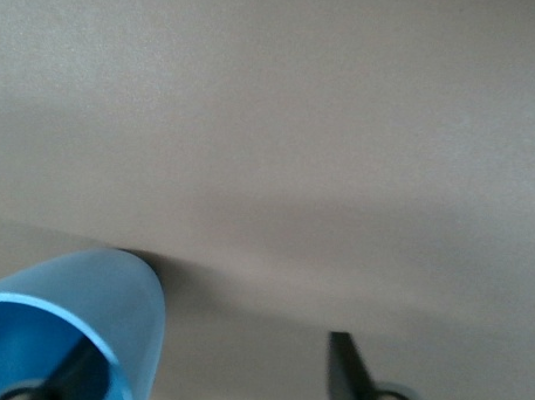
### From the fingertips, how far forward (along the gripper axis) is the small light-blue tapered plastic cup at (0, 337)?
Around 19 mm to go.

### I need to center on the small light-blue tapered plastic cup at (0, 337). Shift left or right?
Looks like left.

